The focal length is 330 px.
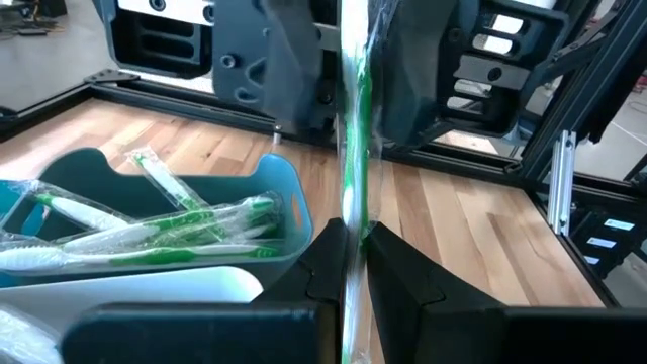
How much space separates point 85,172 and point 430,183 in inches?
17.39

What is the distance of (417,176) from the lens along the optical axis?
528mm

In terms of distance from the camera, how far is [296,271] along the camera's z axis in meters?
0.07

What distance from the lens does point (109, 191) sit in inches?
11.99

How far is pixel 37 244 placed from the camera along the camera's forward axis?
191 millimetres

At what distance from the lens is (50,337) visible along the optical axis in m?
0.17

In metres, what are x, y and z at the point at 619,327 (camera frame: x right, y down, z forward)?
(0.032, 0.015, 0.035)

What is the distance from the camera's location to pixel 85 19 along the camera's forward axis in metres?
3.92

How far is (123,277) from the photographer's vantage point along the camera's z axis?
19.3 cm

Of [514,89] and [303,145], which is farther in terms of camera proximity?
[303,145]

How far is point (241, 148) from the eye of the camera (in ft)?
1.63

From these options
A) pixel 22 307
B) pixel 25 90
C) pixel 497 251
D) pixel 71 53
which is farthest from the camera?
pixel 71 53

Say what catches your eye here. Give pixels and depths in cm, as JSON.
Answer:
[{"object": "green toothbrush", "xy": [353, 152], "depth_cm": 10.1}]

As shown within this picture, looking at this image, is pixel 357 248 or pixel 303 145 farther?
pixel 303 145

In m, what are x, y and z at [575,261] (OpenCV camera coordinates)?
(0.326, 0.100, 0.423)

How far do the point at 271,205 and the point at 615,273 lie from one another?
687mm

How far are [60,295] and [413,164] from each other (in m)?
0.48

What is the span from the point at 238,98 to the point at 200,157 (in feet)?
1.17
